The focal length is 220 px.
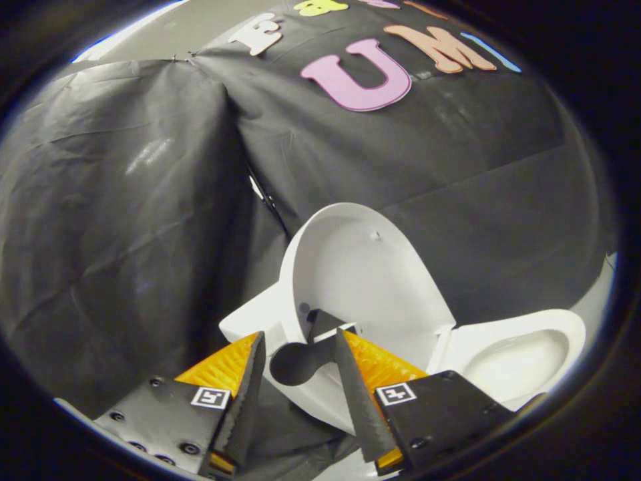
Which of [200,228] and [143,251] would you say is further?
[200,228]

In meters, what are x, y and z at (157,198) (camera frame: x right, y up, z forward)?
(-0.383, 0.121, 0.408)

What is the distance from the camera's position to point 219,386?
0.071 meters

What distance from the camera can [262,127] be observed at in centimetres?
64.1

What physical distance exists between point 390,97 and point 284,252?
2.115 ft

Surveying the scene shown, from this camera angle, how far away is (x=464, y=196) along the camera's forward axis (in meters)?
0.524

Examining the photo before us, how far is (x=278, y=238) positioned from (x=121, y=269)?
1.537ft

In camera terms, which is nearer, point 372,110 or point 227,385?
point 227,385

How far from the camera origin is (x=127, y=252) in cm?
33.9

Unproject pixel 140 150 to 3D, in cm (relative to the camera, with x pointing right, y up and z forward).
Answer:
(-47.6, 29.0, 38.9)

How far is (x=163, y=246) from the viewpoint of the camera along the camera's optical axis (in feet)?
1.306

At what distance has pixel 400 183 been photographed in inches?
22.90

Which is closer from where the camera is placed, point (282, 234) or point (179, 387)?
point (179, 387)

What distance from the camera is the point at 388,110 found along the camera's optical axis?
1.673 feet

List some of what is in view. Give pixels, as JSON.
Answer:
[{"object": "white toilet lid", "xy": [368, 274]}]

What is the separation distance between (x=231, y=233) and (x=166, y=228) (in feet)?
0.618

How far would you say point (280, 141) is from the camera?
2.114 ft

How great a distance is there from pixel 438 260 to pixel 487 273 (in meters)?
0.199
